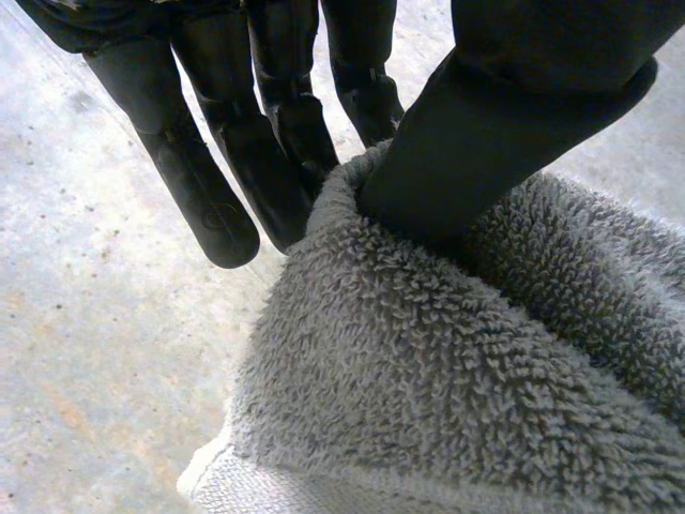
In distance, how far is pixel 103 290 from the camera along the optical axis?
2.177 feet

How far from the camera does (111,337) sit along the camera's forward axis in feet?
2.112

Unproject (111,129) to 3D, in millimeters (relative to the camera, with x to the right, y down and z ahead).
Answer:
(-419, -238, 755)

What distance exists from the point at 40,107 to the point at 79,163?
13.4 centimetres

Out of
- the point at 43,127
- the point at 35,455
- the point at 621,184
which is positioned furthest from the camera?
the point at 621,184

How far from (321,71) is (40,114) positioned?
531 millimetres

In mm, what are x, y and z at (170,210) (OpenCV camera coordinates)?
(-299, -87, 726)

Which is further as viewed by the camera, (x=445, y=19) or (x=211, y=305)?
(x=445, y=19)

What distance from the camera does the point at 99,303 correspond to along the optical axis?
25.81 inches

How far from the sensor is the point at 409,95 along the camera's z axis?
0.919 m

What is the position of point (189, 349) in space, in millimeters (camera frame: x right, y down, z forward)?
(-242, 140, 660)

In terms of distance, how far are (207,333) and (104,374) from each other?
0.157 meters

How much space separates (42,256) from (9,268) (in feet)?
0.155

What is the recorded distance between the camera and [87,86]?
0.772m

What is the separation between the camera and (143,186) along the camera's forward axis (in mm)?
730

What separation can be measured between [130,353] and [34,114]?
18.38 inches

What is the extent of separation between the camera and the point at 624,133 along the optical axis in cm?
100.0

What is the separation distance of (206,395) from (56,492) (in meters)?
0.224

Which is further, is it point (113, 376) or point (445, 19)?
point (445, 19)

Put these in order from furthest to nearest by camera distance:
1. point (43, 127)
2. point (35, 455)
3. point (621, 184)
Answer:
point (621, 184) → point (43, 127) → point (35, 455)

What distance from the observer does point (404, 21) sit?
0.989m

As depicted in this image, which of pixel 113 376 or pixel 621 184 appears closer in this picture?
pixel 113 376

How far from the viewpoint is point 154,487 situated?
1.935ft
